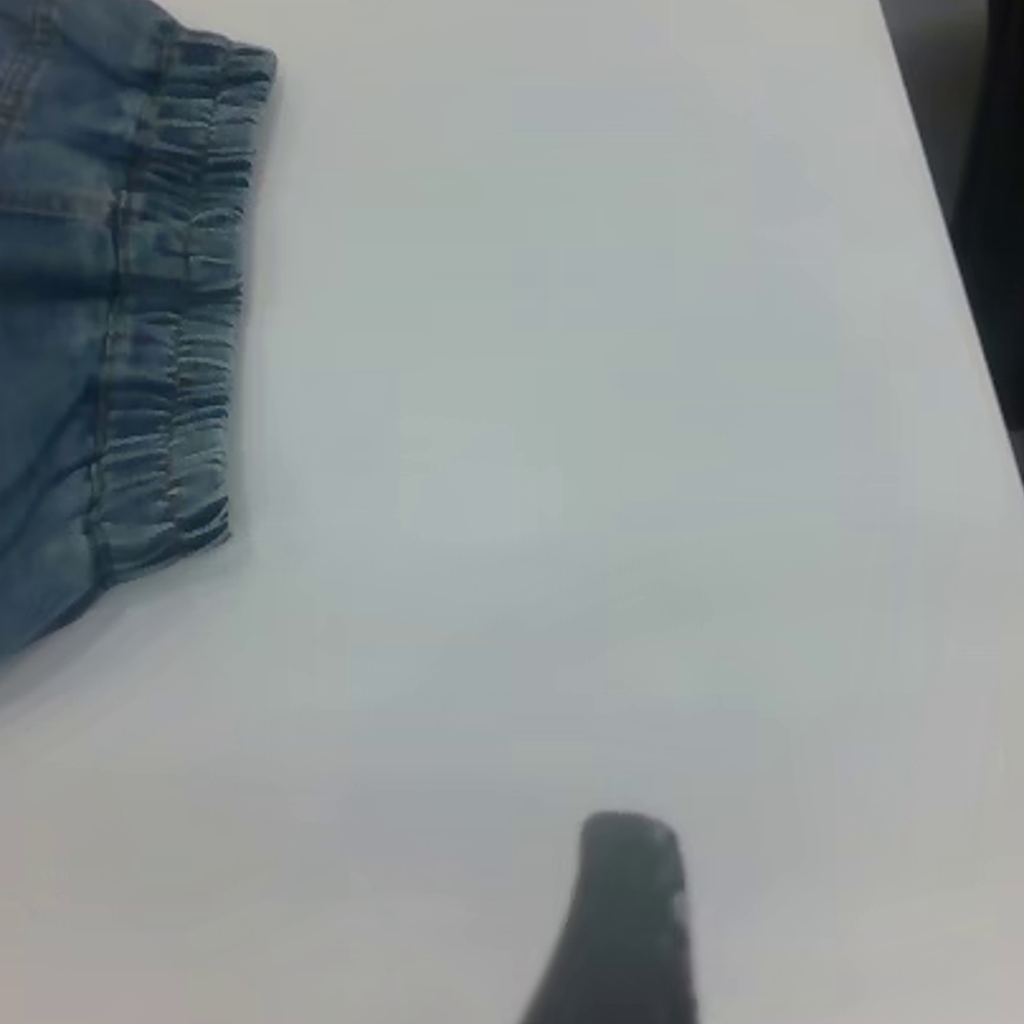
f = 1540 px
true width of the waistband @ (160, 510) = 0.039 m
